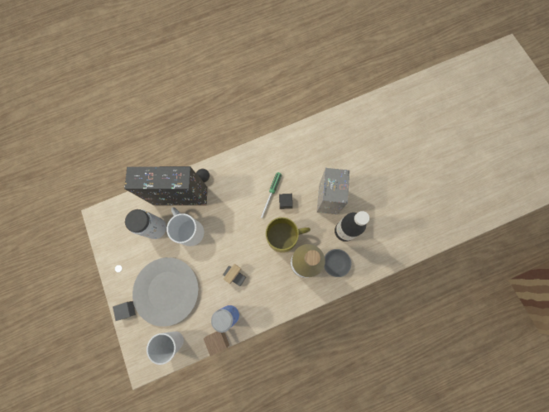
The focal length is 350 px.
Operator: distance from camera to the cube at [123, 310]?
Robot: ~94.2 cm
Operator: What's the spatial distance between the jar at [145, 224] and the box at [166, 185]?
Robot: ~12.5 cm
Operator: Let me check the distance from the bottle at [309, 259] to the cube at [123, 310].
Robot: ~56.2 cm
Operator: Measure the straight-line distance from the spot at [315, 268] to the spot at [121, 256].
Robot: ~58.8 cm
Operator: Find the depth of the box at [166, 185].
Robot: ~84.1 cm
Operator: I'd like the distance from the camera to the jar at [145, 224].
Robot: ~88.2 cm
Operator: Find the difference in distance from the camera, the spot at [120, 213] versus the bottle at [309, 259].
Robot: ~33.7 cm
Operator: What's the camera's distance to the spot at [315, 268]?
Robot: ~77.6 cm
